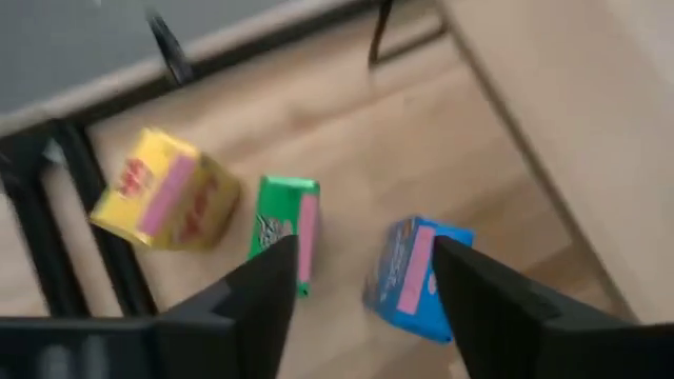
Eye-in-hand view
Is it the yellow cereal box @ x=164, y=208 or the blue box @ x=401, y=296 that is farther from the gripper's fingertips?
The yellow cereal box
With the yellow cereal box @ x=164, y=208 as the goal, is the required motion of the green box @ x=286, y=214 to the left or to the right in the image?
Left
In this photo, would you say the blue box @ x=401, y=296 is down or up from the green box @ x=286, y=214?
Down
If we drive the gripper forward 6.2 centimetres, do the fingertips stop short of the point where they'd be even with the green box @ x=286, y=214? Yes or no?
Yes
